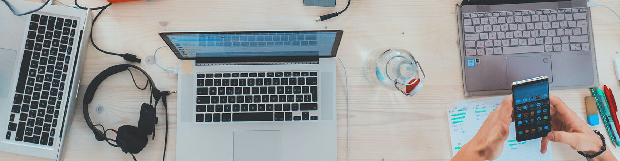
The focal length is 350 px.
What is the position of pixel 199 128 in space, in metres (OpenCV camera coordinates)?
(-0.27, 0.12, 0.85)

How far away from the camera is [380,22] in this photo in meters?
0.93

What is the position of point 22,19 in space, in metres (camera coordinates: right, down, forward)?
(-0.69, -0.15, 0.83)

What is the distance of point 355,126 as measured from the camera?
35.1 inches

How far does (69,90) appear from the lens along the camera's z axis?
829 millimetres

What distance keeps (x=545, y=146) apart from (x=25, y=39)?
4.17 feet

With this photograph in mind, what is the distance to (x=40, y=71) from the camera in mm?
825

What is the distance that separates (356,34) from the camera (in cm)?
92

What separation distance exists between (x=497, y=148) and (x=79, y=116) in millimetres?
1009

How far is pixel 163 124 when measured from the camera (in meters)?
0.89

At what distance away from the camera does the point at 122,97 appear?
895mm

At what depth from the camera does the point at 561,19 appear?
894mm

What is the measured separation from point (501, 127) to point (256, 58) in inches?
22.8

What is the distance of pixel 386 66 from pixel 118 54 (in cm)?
70

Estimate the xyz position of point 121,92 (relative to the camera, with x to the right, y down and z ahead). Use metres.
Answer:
(-0.49, 0.03, 0.90)

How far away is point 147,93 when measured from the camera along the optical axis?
2.94 feet

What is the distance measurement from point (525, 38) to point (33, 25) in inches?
48.1

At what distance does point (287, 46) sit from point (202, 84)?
0.24m
